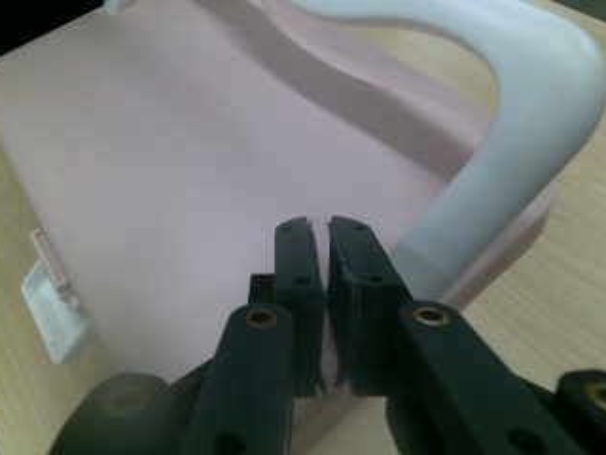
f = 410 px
the surface at (x=196, y=313) observed depth: 0.118 m
the surface at (x=442, y=292) z distance from camera: 0.098 m
measured depth of the surface at (x=588, y=162): 0.318 m
farther target (the surface at (x=36, y=338), the surface at (x=125, y=59)): the surface at (x=36, y=338)
more distant of the surface at (x=415, y=239) / the surface at (x=279, y=175): the surface at (x=279, y=175)
true distance the surface at (x=125, y=59) to the surface at (x=588, y=162): 0.327 m
real distance the surface at (x=442, y=292) to the surface at (x=415, y=239): 0.014 m
